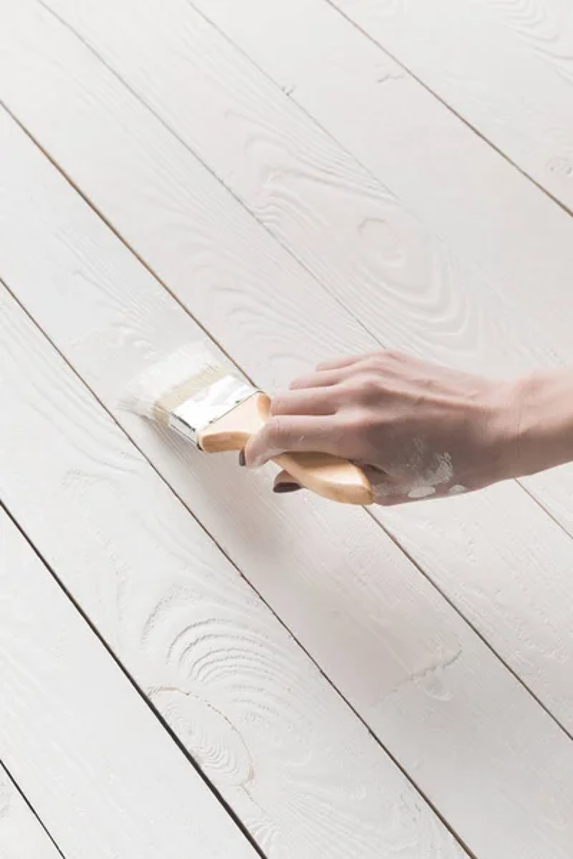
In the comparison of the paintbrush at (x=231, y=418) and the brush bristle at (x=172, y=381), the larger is the paintbrush.
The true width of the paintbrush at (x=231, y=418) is 4.6 cm.
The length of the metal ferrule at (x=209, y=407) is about 5.0 cm.
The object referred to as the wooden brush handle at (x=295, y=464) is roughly 9.3 cm long.
